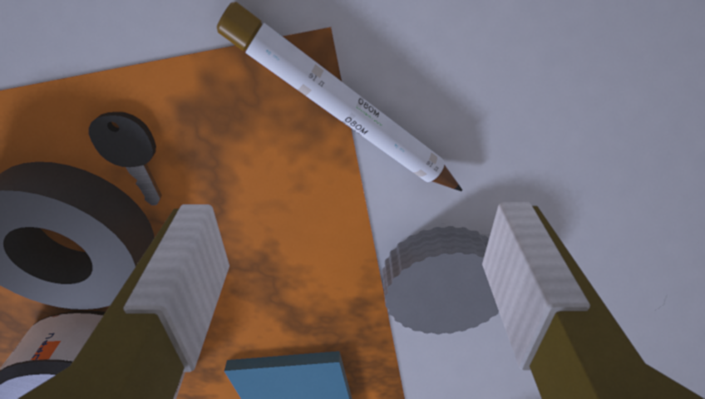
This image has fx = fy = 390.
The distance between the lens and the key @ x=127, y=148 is 5.6 in.
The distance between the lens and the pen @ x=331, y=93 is 4.9 in.
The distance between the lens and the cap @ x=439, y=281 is 6.7 in.
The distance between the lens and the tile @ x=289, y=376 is 9.2 in.
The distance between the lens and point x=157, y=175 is 6.1 in.
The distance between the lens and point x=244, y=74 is 5.1 in.
